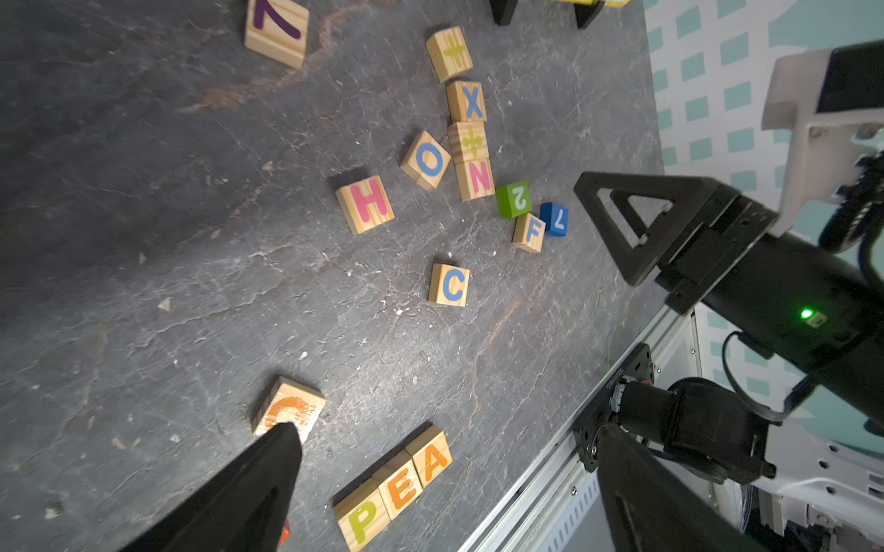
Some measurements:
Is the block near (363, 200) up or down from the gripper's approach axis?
up
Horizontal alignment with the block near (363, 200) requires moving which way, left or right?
left
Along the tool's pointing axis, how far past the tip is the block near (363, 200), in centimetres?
14.3
